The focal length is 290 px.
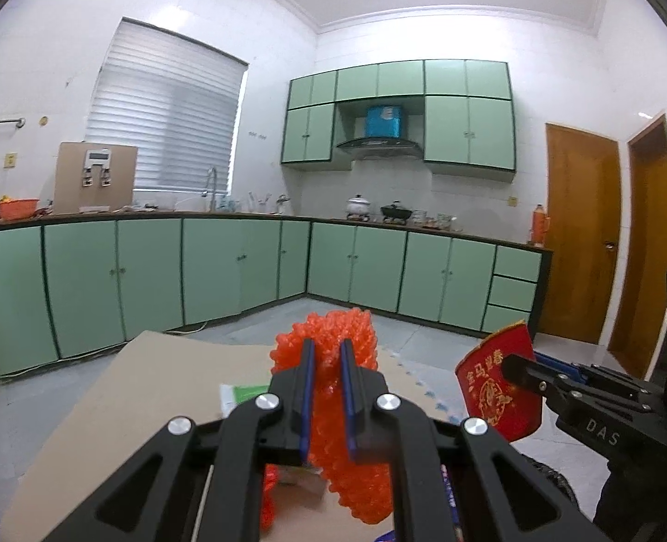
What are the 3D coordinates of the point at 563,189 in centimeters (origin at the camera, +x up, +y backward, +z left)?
(78.1, -194.5, -217.3)

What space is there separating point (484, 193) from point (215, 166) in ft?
8.15

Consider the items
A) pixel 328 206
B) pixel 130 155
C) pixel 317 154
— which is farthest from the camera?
pixel 328 206

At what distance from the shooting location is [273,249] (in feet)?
7.53

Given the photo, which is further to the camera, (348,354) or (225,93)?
(225,93)

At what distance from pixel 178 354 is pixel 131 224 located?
1.17 meters

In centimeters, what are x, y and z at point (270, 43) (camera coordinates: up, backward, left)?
(255.8, -237.2, 68.9)

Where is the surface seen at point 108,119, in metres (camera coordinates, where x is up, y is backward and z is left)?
(1.077, -1.299, 1.558)

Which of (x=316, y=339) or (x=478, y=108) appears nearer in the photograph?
(x=316, y=339)

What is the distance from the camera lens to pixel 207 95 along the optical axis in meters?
1.97

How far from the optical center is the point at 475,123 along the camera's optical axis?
75.55 inches

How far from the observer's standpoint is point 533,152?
2.05 metres

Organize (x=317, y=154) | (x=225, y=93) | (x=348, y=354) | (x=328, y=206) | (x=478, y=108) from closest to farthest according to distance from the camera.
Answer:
(x=348, y=354) → (x=478, y=108) → (x=225, y=93) → (x=317, y=154) → (x=328, y=206)

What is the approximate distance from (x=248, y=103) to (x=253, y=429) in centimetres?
299.1

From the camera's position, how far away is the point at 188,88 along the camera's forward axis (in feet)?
5.86

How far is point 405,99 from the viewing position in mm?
2234

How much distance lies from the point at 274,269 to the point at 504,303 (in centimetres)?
188.7

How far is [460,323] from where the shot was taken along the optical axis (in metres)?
2.10

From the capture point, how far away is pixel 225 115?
219.3cm

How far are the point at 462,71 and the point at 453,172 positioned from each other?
0.99 m

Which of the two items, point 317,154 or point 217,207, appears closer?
point 217,207

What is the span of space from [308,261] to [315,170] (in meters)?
1.17

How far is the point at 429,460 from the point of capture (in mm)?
55
